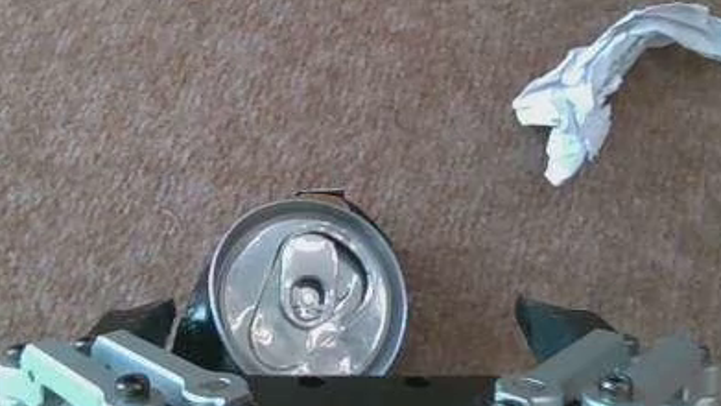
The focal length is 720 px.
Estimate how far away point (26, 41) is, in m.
0.269
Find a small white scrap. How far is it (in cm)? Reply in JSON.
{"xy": [565, 100], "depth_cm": 23.5}
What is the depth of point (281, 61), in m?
0.260
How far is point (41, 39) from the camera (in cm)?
26.9
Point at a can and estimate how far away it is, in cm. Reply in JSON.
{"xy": [307, 290], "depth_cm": 19.5}
